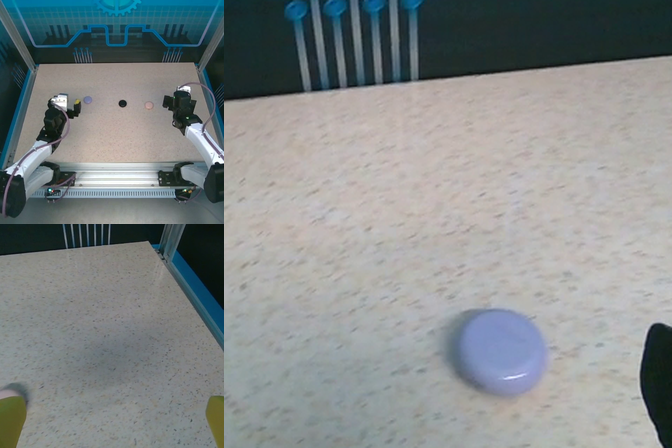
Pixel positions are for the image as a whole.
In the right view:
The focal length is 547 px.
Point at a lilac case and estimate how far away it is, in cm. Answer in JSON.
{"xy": [501, 351], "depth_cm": 28.8}
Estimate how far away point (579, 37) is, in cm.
55.8
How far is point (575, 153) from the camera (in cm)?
45.1
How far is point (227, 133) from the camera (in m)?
0.51
